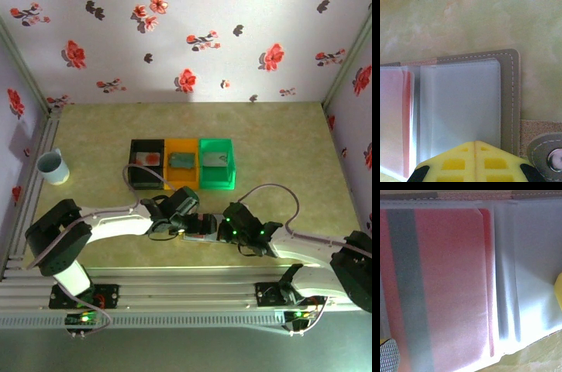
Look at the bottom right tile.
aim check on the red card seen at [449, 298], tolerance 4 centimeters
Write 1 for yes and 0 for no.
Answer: 1
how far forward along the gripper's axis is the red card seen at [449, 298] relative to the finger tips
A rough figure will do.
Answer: I'd say 0.02 meters.
